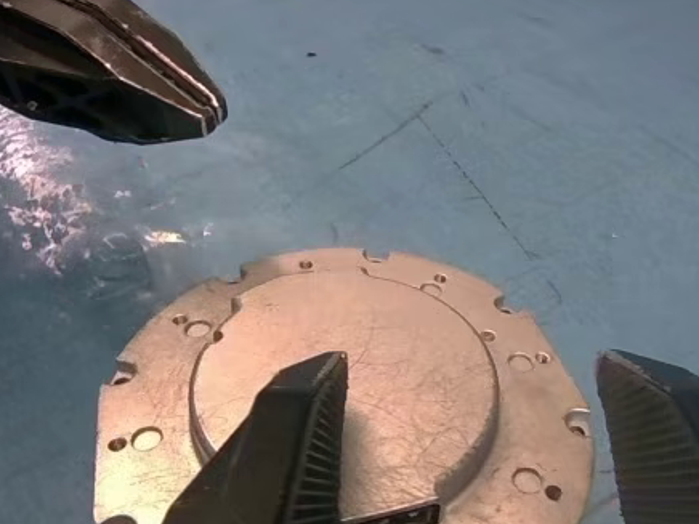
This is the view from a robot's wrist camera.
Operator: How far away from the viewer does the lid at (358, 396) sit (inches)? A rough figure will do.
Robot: 4 in
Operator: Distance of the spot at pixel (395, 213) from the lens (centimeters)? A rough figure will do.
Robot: 22 cm
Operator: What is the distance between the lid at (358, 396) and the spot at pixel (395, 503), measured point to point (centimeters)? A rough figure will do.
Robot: 2 cm
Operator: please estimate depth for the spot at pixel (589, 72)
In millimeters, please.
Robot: 290 mm
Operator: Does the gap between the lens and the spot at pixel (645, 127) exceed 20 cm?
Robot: yep
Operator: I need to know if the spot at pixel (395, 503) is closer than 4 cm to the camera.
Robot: nope
